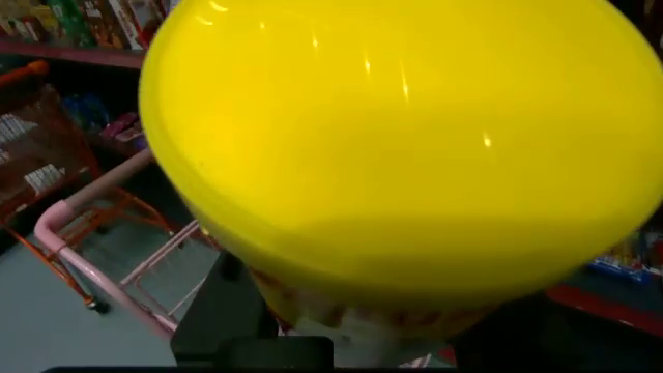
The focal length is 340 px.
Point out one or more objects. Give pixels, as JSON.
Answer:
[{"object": "yellow lid", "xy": [403, 135]}]

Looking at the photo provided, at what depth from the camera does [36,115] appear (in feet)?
4.109

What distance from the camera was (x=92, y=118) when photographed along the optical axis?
1533 millimetres

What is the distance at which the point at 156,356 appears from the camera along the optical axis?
118.9 cm

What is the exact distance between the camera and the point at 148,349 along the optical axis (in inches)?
47.85

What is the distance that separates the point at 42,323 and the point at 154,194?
67.3cm

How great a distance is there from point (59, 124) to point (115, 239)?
57.7 centimetres

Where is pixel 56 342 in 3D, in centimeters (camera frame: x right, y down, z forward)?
(-105.2, 57.3, 125.8)

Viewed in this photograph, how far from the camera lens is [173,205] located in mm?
1577

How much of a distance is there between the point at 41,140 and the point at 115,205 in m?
0.384

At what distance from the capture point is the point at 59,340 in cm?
126.0

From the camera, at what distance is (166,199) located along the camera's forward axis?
161.8 cm

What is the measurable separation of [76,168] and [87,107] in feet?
0.997

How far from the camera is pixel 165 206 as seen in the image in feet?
5.220

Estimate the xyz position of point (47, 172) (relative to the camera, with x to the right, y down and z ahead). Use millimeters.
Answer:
(-1145, -79, 1323)
